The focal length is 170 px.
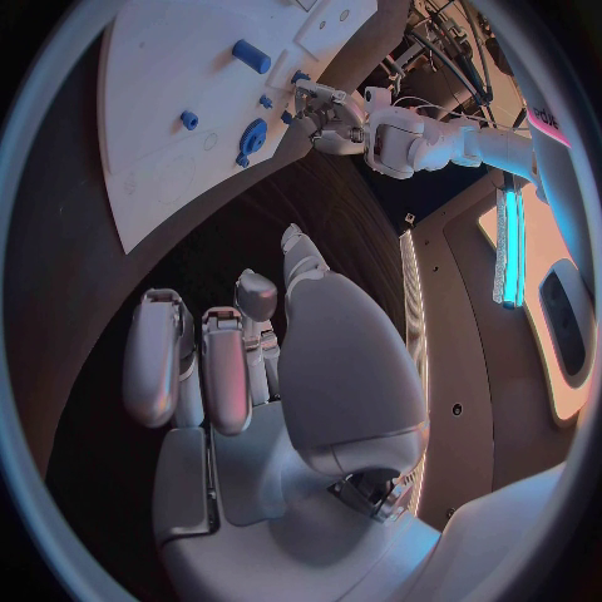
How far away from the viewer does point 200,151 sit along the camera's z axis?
167mm

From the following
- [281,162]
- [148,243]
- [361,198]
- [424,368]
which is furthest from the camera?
[361,198]

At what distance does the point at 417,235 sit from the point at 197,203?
3004 mm

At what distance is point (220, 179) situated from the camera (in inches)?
10.39

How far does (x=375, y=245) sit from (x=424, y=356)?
1085 millimetres

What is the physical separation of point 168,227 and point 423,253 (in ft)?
8.778

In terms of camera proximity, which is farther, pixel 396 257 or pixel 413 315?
pixel 396 257

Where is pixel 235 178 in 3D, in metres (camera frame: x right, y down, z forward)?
(-0.138, -0.222, 0.328)

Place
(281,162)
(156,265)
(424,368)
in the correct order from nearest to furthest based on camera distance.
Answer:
(156,265) → (281,162) → (424,368)

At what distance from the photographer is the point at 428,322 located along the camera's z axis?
1399 mm

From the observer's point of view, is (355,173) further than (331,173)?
Yes

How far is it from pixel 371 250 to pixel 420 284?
2.524 feet

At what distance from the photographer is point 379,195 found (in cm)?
227.5

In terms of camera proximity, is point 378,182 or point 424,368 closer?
point 424,368

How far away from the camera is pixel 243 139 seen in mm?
223

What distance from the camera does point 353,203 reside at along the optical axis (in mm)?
1735

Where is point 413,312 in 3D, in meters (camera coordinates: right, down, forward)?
(1.289, 0.101, 1.606)

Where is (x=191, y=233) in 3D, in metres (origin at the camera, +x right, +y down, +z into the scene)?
(-0.229, -0.118, 0.316)

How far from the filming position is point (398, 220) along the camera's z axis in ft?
7.752

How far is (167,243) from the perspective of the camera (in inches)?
9.89

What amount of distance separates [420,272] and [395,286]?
455 mm

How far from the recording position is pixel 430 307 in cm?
145.8

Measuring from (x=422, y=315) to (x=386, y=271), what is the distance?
55.5 cm
